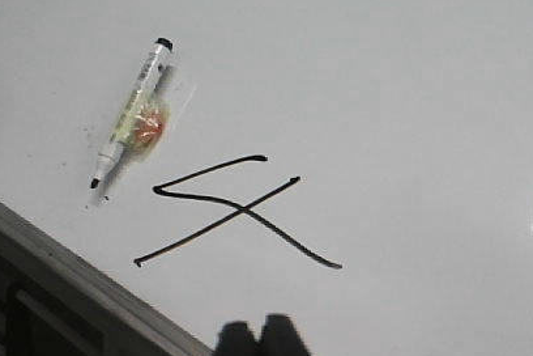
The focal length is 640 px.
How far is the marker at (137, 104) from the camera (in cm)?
49.7
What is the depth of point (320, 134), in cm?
43.2
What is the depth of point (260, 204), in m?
0.43
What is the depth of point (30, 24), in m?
0.60
